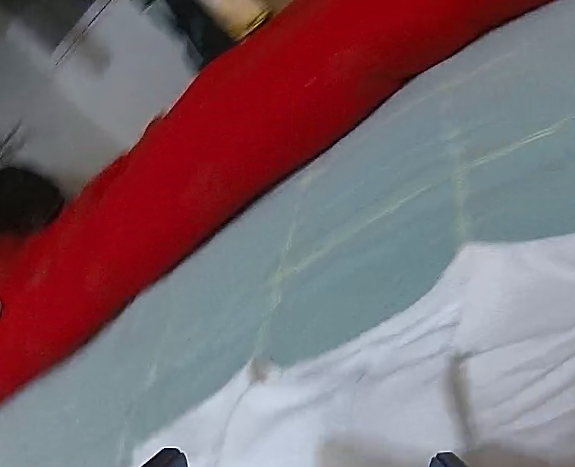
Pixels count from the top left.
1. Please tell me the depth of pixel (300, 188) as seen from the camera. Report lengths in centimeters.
Close to 50.4 cm.
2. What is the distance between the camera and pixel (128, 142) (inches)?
Roughly 100.4 in.
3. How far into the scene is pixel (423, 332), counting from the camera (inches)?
That's 9.2 in.
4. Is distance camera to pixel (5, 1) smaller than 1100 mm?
No.
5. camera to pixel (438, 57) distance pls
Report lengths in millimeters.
Roughly 471 mm from the viewpoint.
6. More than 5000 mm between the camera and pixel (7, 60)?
No.
